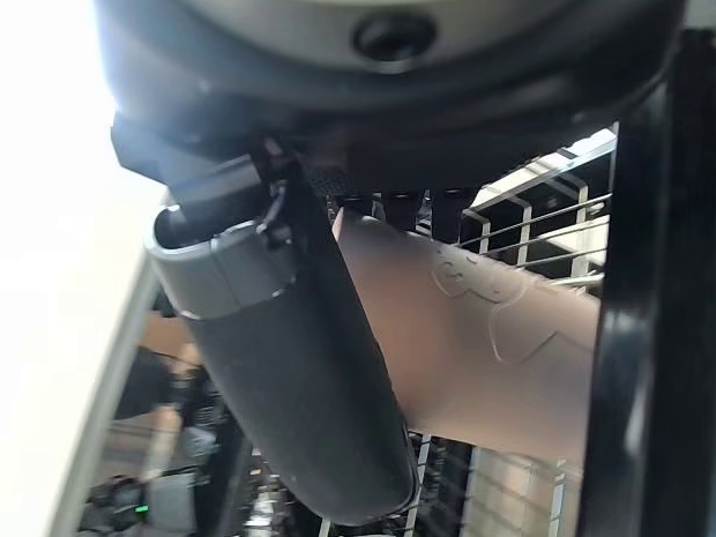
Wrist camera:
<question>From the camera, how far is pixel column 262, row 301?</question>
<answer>5.9 centimeters.</answer>
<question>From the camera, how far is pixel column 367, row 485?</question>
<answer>8.3 centimeters.</answer>
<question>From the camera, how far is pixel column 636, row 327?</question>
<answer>7.9 centimeters.</answer>
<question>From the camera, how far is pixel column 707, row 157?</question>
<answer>7.4 centimeters.</answer>
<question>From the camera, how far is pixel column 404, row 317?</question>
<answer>10.5 centimeters.</answer>
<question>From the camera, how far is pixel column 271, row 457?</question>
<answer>7.7 centimeters.</answer>
